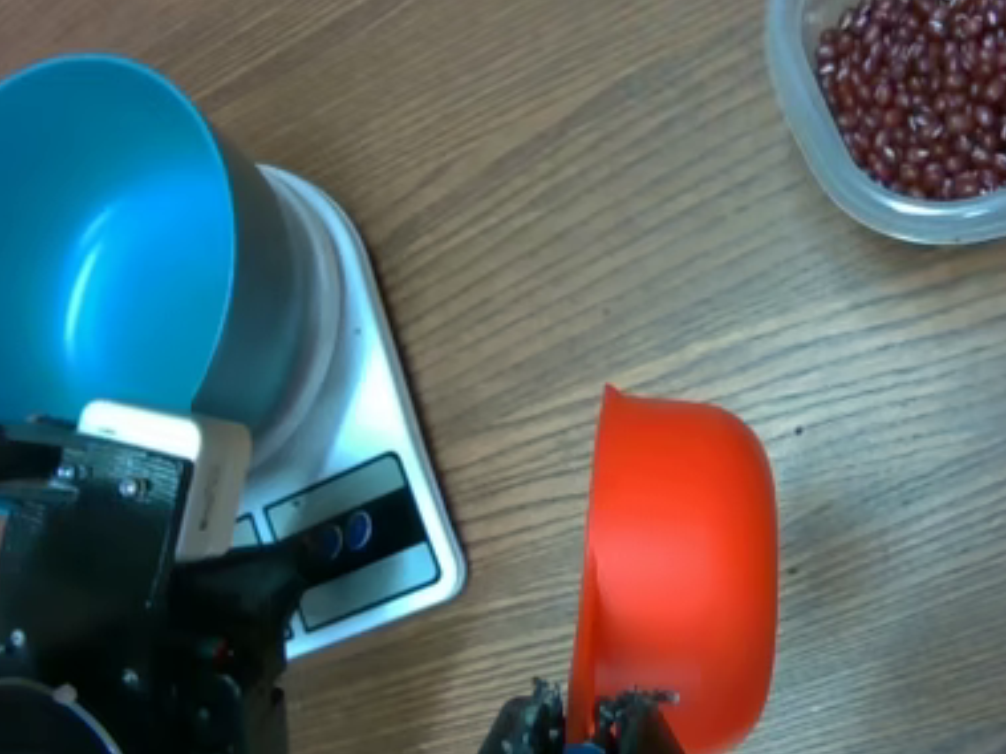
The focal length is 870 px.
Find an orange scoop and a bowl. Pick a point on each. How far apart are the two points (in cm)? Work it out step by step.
Orange scoop: pixel (678, 582), depth: about 12.5 cm
Bowl: pixel (94, 280), depth: about 37.5 cm
Difference in the image plane: about 25.1 cm
Depth difference = 37.5 - 12.5 = 25.0 cm
Distance = sqrt(difference in the image plane^2 + depth difference^2) = sqrt(25.1^2 + 25.0^2) = 35.4 cm
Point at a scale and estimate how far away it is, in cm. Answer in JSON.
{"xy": [341, 484], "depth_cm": 35.3}
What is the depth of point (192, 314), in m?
0.364
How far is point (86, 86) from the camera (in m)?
0.320
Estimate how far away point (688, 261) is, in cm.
34.2
